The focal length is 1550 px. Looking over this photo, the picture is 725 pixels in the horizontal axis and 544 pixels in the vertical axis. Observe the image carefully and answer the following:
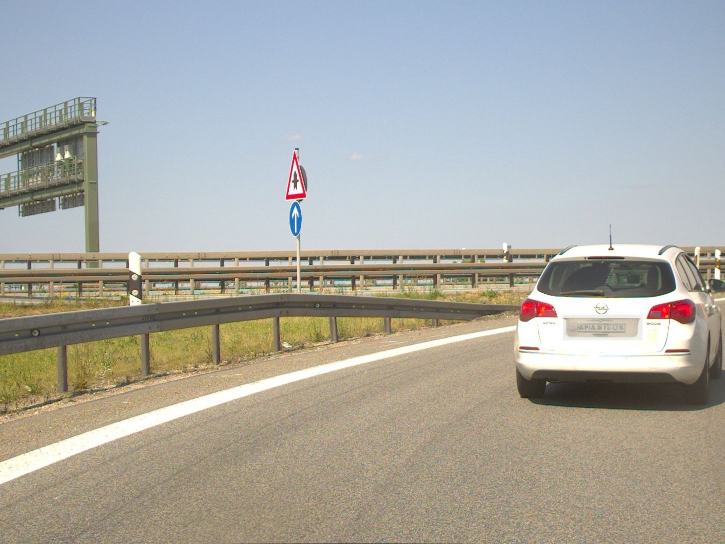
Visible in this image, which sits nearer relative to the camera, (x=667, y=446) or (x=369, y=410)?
(x=667, y=446)

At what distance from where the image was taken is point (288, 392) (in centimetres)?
1430

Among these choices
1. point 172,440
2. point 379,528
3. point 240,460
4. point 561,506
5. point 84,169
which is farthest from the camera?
point 84,169

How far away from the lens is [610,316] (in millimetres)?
13331

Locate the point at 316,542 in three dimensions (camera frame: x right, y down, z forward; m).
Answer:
(-0.23, 1.34, 7.74)

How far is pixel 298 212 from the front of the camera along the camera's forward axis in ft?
106

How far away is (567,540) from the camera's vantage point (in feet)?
25.8

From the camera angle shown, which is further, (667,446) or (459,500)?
(667,446)

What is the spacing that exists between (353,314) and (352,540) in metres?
15.2

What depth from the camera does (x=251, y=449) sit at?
34.9 ft

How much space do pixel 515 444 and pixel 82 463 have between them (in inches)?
130

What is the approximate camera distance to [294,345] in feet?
65.9

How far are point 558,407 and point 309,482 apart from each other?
15.7ft

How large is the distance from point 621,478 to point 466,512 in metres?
1.76

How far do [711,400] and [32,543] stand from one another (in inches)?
313

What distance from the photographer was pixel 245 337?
2099cm

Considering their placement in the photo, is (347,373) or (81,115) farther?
(81,115)

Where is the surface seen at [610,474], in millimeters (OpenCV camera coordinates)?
(1616, 1314, 10154)

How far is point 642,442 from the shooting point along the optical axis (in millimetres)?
13070

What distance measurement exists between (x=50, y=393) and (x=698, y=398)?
5856mm

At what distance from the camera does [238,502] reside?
28.6ft

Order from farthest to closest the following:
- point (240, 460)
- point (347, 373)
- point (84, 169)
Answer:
point (84, 169)
point (347, 373)
point (240, 460)

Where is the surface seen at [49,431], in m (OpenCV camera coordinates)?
(-2.26, 1.14, 11.18)
